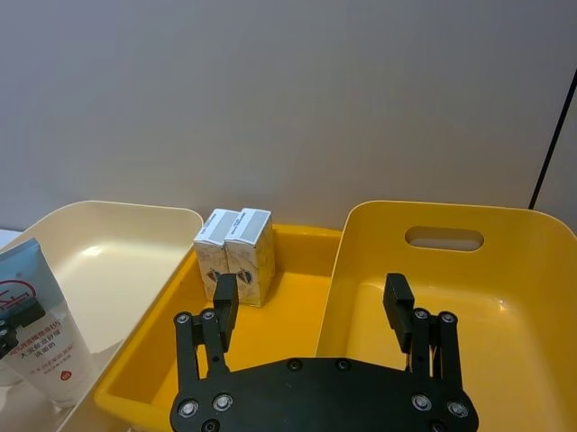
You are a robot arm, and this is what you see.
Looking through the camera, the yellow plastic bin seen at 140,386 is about 13 inches away.
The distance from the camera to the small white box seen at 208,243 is 15 inches.
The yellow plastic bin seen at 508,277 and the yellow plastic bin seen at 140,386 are 15 inches apart.
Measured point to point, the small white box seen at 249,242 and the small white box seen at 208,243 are 2 inches apart.
